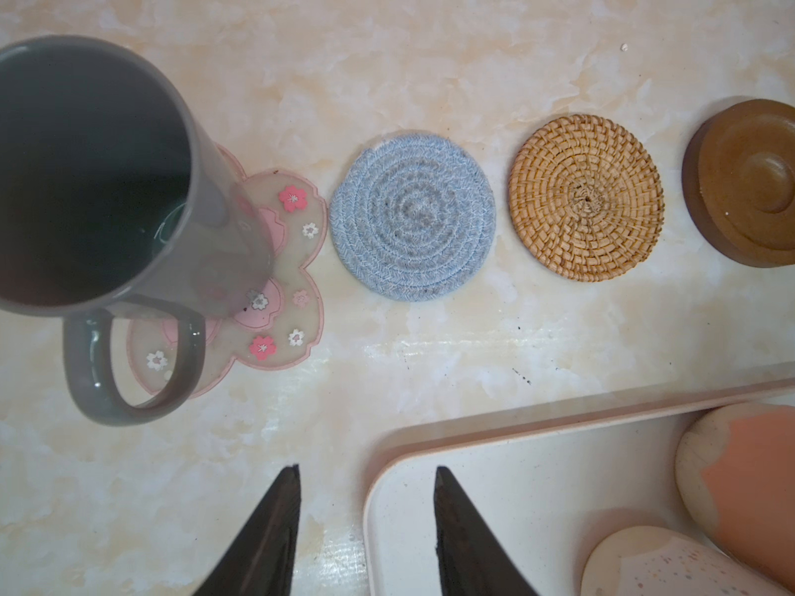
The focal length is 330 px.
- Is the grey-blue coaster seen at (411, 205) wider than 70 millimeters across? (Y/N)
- Y
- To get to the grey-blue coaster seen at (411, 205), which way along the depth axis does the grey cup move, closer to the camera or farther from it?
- farther
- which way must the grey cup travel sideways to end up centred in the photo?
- right
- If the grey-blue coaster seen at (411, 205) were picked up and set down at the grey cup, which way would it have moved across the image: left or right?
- left
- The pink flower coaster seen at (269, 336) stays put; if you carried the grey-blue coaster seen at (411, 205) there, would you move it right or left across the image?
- left
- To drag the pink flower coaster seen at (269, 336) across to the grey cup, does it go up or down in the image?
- up
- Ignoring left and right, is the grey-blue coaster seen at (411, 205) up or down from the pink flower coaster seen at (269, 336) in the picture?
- up
